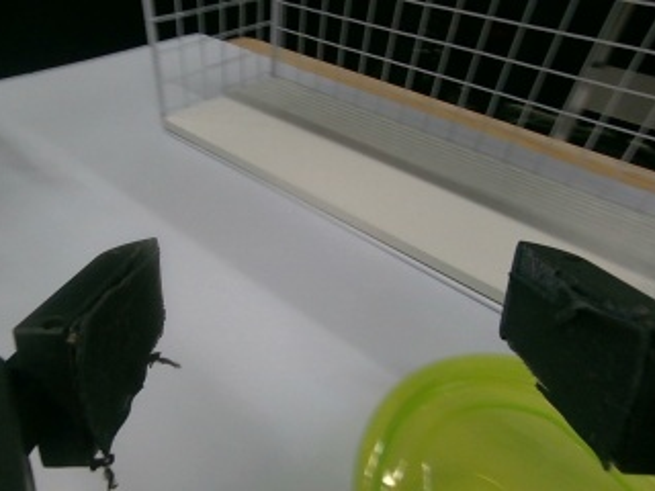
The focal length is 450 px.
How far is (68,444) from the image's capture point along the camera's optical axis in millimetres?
64

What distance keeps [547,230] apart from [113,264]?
31.1cm

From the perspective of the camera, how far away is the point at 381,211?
0.32 metres

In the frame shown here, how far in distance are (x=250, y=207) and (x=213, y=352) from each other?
5.22 inches

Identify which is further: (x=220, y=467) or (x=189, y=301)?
(x=189, y=301)

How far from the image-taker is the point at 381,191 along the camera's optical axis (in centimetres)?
34.2

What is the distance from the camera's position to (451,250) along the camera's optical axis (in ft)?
0.97

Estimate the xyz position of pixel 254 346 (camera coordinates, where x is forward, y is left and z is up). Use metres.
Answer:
(0.238, 0.040, -0.055)

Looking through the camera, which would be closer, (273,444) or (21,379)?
(21,379)

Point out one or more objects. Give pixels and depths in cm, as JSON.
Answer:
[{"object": "green lid", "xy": [469, 434], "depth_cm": 21.4}]

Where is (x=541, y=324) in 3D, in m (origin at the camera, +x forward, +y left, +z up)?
(0.086, -0.039, -0.015)

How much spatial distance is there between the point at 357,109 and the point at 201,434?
0.35 meters

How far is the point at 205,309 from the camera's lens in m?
0.25

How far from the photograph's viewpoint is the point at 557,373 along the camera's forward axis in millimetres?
83

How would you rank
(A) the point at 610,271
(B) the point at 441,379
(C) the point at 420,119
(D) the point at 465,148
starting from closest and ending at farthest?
1. (B) the point at 441,379
2. (A) the point at 610,271
3. (D) the point at 465,148
4. (C) the point at 420,119

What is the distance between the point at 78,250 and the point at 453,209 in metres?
0.26

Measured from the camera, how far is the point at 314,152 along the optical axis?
0.38 meters

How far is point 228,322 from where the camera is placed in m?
0.25
